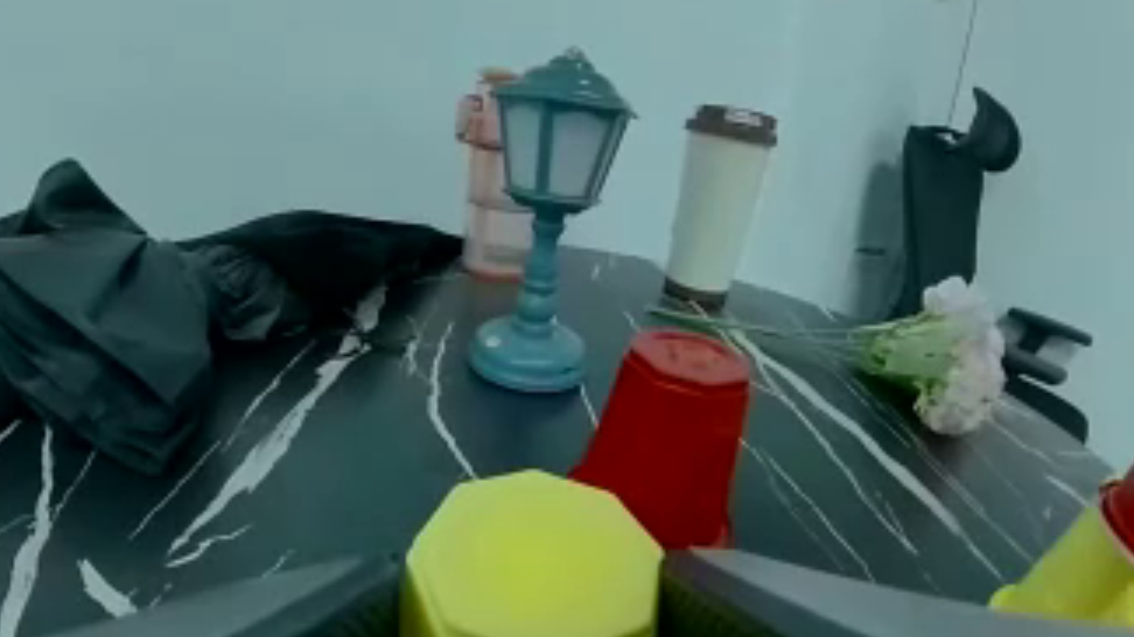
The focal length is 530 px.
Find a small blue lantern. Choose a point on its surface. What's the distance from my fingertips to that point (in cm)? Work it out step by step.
Where the fingertips would meet: pixel (553, 543), depth ≈ 11.0 cm
Small blue lantern: pixel (561, 110), depth ≈ 25.4 cm
Forward = object depth − fingertip depth = 25.4 − 11.0 = 14.4 cm
Right of the fingertips ≈ 1.4 cm
Down from the fingertips ≈ -14.9 cm
Distance = √(forward² + right² + down²) = √(14.4² + 1.4² + (-14.9)²) = 20.8 cm
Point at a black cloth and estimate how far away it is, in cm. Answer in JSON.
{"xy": [64, 313], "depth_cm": 17.2}
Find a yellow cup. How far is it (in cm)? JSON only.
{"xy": [530, 582], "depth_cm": 10.0}
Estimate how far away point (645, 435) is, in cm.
18.1
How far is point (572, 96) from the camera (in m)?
0.25
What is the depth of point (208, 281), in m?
0.27
